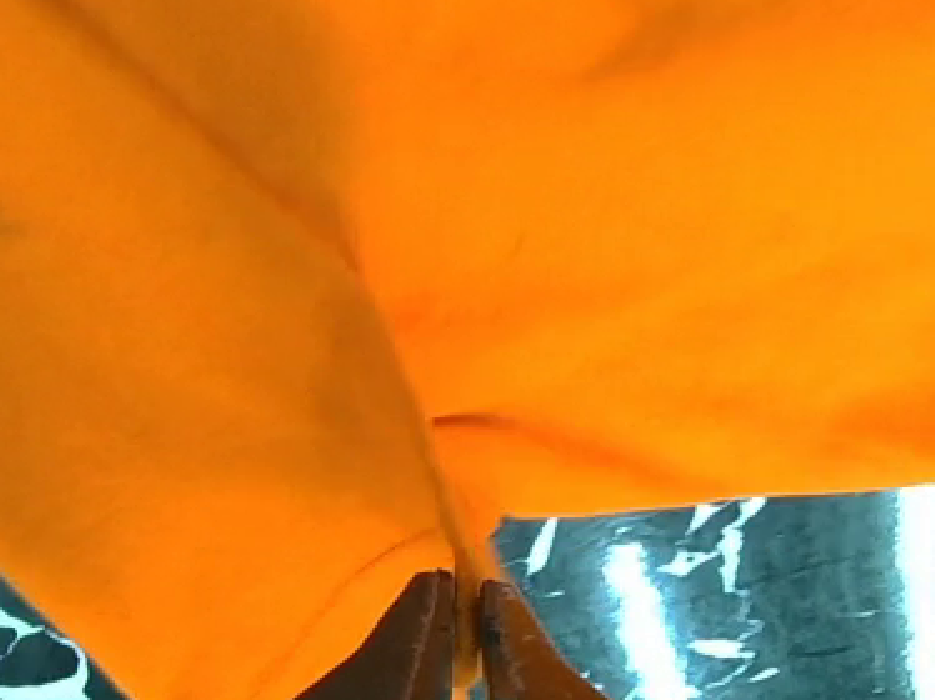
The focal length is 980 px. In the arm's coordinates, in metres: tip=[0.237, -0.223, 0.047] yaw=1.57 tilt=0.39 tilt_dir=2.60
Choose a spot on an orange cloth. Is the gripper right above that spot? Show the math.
Orange cloth: pixel (251, 231)
Where the gripper would land: (435, 508)
Offset right in the picture ~ -0.027 m
Offset up in the picture ~ 0.048 m
Picture right, in the arm's axes = (cos(yaw), sin(yaw)) = (cos(1.57), sin(1.57)) = (0.001, 1.000)
Picture up, in the arm's axes = (-sin(yaw), cos(yaw)) = (-1.000, 0.001)
Move = offset right * picture right + offset up * picture up = -0.027 * (0.001, 1.000) + 0.048 * (-1.000, 0.001) = (-0.048, -0.027) m
Target = tip + move = (0.237, -0.223) + (-0.048, -0.027) = (0.189, -0.250) m
Length of the move = sqrt((-0.048)**2 + (-0.027)**2) = 0.055 m
Lined up (within 0.02 m)? 0.055 >= 0.02, so no
